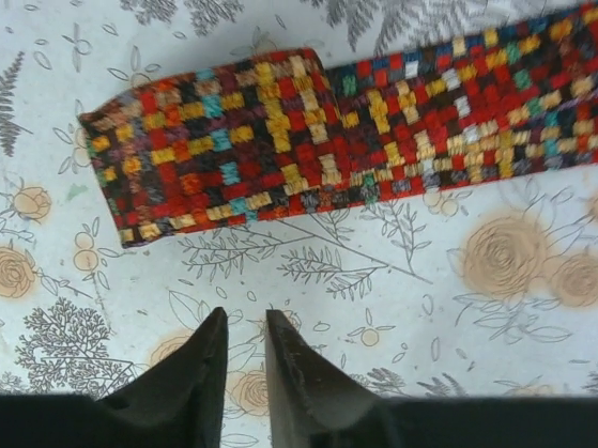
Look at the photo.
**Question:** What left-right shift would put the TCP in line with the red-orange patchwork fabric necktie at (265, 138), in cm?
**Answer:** The lateral shift required before the jaws line up with the red-orange patchwork fabric necktie is 0.7 centimeters to the right.

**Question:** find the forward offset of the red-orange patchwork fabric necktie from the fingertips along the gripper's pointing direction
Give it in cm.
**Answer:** The approach-axis offset between the TCP and the red-orange patchwork fabric necktie is 6.2 centimeters.

